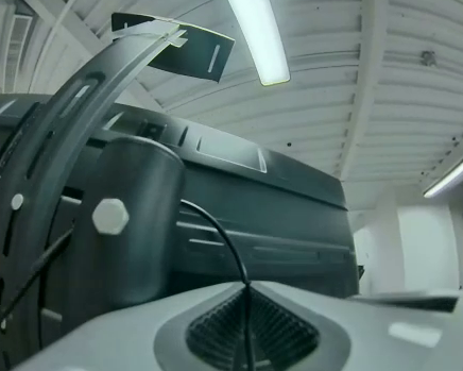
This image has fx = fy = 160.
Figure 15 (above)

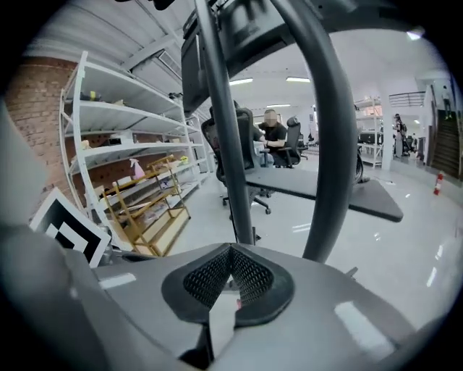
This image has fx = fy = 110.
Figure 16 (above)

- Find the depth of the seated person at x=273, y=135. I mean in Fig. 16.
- 58.8 inches
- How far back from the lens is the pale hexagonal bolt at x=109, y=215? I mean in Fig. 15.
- 2.0 inches
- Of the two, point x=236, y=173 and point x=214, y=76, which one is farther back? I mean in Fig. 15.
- point x=214, y=76
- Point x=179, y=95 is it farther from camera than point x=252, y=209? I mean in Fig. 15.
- yes
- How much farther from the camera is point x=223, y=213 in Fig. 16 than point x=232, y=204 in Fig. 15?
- 41.2 inches
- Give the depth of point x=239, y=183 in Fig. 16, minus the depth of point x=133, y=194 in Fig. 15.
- 7.6 inches
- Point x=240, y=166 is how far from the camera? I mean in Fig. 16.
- 9.5 inches
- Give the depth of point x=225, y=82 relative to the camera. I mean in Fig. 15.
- 53.5 inches
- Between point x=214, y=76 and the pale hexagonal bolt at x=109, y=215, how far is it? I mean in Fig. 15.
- 15.0 inches
